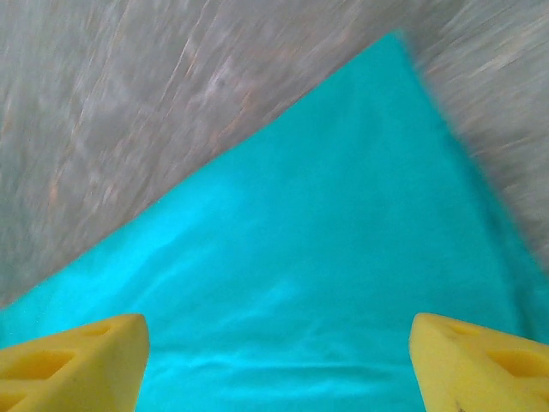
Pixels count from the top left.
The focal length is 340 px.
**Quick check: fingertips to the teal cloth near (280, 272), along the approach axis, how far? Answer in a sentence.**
The forward offset of the teal cloth near (280, 272) from the gripper's fingertips along the approach axis is 7.8 cm.

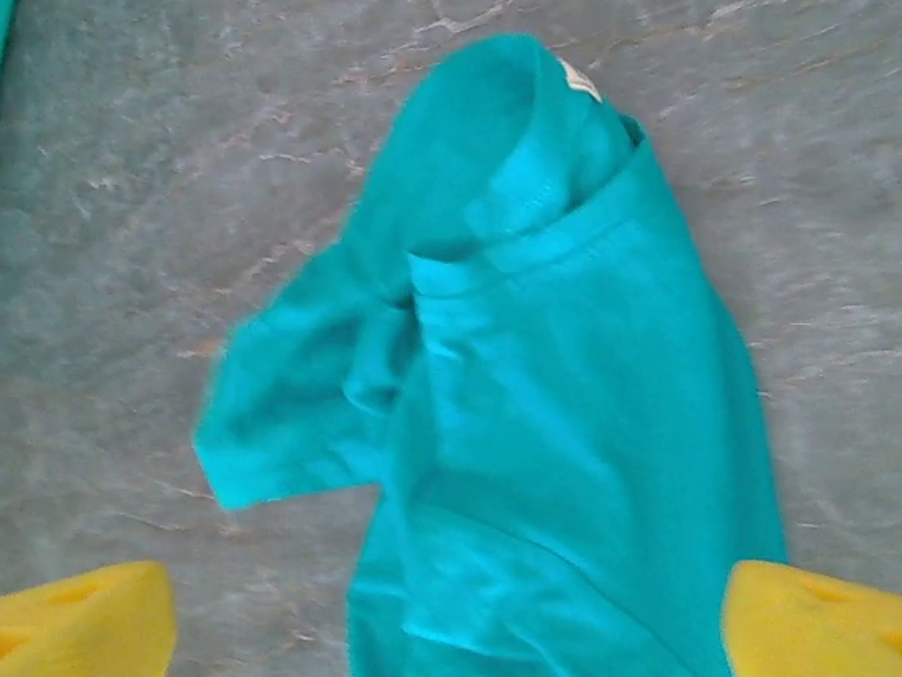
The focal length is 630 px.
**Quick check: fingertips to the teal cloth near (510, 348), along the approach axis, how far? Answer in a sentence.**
The forward offset of the teal cloth near (510, 348) from the gripper's fingertips along the approach axis is 15.3 cm.

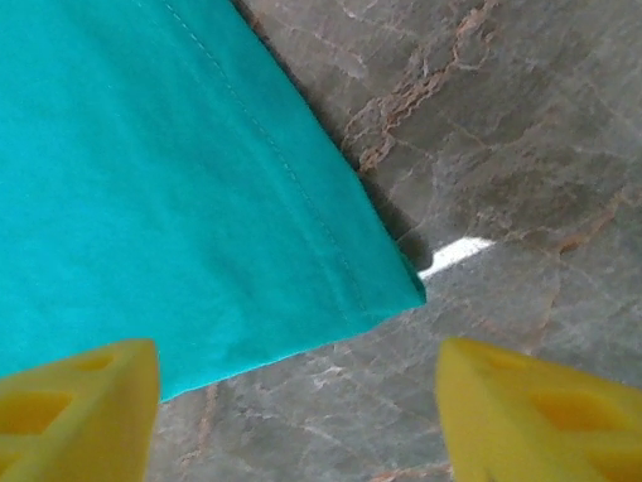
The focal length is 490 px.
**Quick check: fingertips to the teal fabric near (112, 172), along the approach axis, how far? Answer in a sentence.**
The forward offset of the teal fabric near (112, 172) from the gripper's fingertips along the approach axis is 5.6 cm.

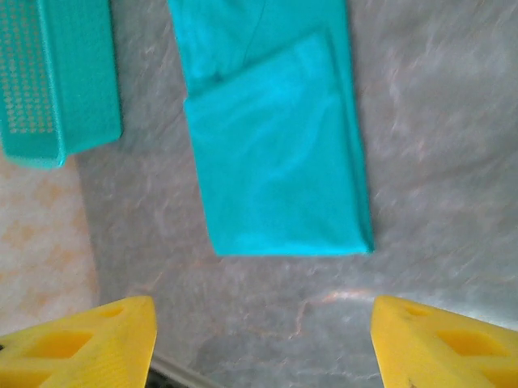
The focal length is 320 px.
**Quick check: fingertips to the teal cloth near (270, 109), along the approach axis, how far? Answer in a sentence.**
The forward offset of the teal cloth near (270, 109) from the gripper's fingertips along the approach axis is 23.4 cm.

